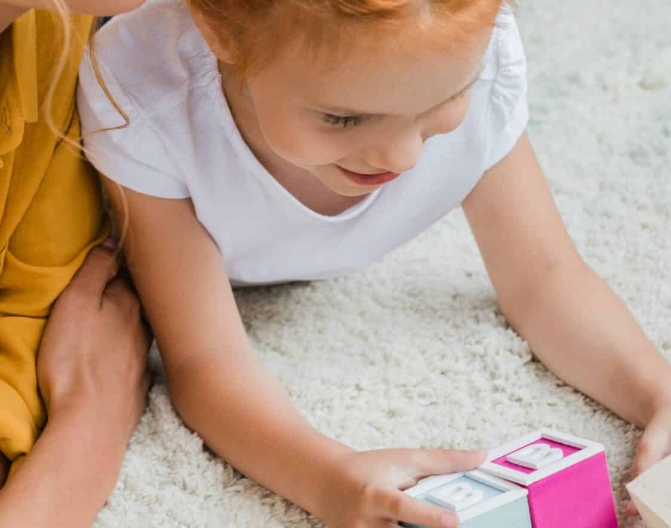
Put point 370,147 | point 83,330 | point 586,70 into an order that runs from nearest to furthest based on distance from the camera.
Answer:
point 370,147
point 83,330
point 586,70

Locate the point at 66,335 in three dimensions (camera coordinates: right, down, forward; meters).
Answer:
(-0.19, 0.05, 1.06)

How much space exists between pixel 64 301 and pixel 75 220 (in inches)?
2.3

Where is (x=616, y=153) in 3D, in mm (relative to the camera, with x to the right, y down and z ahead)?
(246, -96, 1304)

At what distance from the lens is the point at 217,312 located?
104cm

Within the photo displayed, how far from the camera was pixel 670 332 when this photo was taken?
109cm

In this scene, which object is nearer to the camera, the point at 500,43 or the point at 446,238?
the point at 500,43

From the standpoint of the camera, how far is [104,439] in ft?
3.32

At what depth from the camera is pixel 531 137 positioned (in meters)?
1.33

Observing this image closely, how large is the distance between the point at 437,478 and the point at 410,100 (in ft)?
0.76

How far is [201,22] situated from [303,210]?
168mm

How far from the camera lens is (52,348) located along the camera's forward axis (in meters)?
1.05

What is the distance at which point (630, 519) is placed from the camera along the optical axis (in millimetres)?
945

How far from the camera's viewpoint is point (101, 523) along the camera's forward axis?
3.27ft

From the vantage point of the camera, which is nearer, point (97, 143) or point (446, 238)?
point (97, 143)

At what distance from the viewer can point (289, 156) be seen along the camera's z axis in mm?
923

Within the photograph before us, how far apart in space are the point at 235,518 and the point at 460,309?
0.87 ft

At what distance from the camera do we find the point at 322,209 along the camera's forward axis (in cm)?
107

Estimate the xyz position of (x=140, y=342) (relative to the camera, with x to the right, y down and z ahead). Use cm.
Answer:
(-14, 6, 110)

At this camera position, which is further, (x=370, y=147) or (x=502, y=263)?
(x=502, y=263)

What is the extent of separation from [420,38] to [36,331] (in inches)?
15.3

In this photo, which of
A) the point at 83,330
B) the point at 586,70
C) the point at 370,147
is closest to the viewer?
the point at 370,147

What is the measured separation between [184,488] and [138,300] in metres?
0.16
